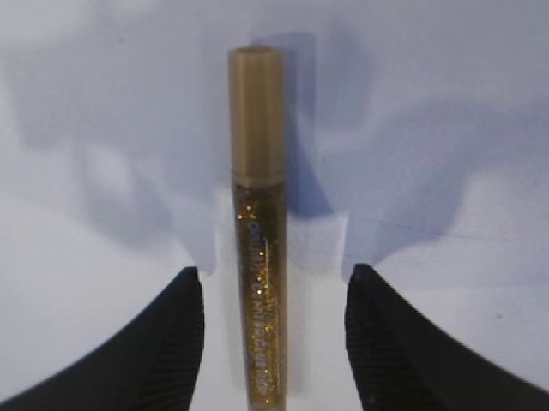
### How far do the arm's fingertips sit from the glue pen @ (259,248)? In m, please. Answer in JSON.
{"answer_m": 0.01}

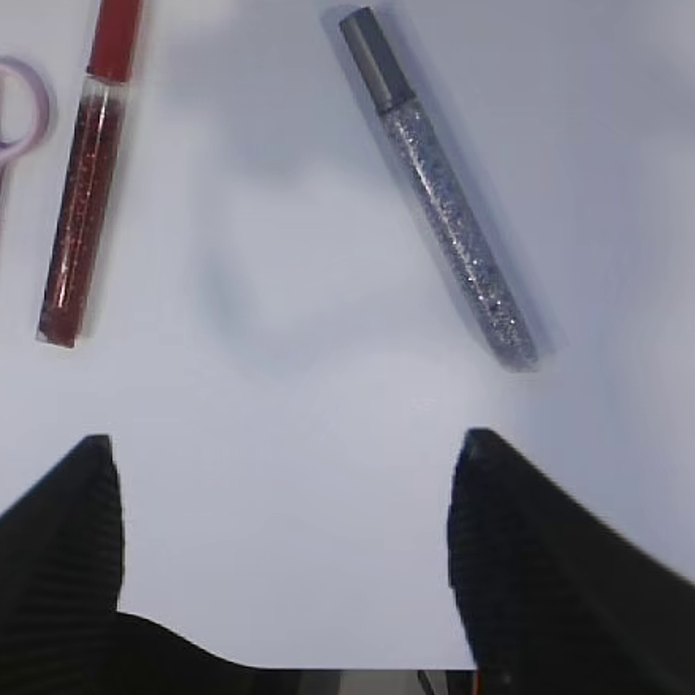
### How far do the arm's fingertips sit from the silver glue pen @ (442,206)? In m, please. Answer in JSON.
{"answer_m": 0.15}

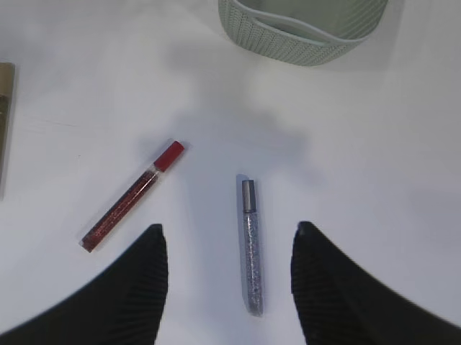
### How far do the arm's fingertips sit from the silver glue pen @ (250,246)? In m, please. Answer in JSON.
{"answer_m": 0.23}

